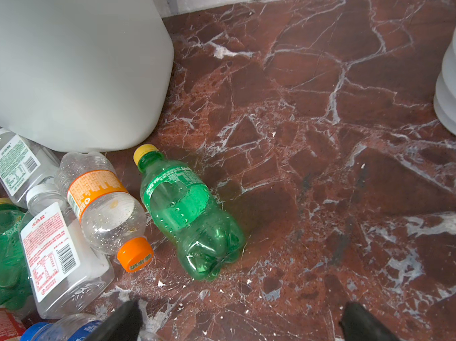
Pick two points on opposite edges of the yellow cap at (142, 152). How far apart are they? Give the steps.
True size: about 2.6 cm
Edge pixels: (133, 159), (153, 145)
Size in pixels = sqrt((153 - 133)^2 + (159 - 145)^2) = 24 px
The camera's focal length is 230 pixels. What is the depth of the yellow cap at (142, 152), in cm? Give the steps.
Depth = focal length * true size / size in pixels = 230 * 2.6 / 24 = 24.9 cm
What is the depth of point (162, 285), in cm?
24.4
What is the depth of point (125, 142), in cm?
28.5
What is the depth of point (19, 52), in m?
0.170
